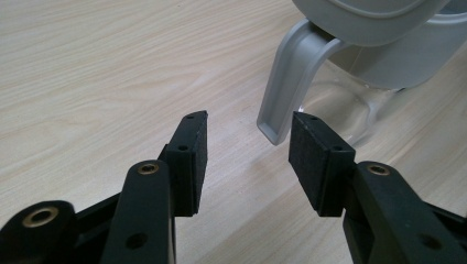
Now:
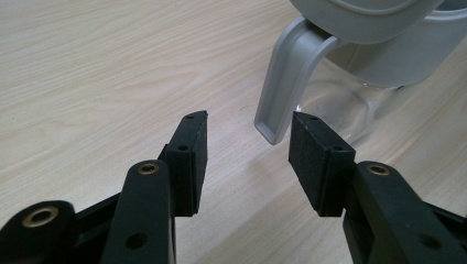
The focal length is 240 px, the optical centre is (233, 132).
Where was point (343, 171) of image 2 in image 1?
on the gripper
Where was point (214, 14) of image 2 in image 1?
[217, 15]
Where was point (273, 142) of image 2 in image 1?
[276, 142]
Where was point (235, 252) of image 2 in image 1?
[236, 251]
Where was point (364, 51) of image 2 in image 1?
[366, 53]
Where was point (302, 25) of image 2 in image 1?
[306, 27]
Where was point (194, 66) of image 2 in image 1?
[197, 66]
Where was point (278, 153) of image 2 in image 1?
[280, 153]
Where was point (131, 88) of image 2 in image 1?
[135, 88]
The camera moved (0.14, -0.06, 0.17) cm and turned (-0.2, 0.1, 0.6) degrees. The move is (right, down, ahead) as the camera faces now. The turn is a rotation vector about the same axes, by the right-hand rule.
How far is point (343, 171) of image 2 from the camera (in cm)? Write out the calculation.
In image 1: it moves with the camera, so can't triangulate
Estimated depth ≈ 7.9 cm
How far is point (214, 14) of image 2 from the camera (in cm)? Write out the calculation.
In image 1: (217, 15)
Lens distortion: small
Corrected for the turn = (217, 15) rotated by (0.2, -0.1, -0.6) degrees = (215, 14)
Shift in x = 215 − 214 = 1 px, too small to triangulate
Estimated depth ≈ 28.7 cm
